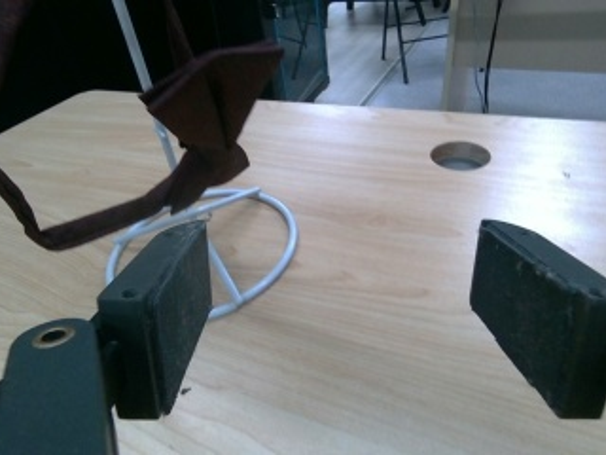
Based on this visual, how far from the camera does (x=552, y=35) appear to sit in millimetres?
1215

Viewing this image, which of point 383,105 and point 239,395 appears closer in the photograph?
point 239,395

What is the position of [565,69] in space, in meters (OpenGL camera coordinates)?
(0.817, 0.492, -1.258)

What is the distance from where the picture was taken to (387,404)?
0.195 meters

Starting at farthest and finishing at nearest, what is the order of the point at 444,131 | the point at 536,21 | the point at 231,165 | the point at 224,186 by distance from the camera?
1. the point at 536,21
2. the point at 444,131
3. the point at 224,186
4. the point at 231,165

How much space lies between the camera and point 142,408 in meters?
0.070

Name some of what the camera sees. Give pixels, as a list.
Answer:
- bow tie (201,93)

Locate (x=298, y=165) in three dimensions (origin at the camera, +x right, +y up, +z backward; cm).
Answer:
(-0.4, 5.5, -37.0)

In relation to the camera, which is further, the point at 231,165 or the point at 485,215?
the point at 485,215

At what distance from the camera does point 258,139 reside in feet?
1.376

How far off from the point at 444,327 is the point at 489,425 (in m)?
0.054

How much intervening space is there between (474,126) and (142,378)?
39.1 centimetres

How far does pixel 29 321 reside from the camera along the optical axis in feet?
0.872

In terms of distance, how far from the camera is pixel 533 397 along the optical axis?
0.618 feet

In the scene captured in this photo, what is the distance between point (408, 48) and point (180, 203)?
8.943 ft

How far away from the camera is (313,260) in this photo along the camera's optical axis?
0.275 meters

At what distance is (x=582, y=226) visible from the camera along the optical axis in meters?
0.268

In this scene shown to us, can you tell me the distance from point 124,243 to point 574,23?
1.402 m
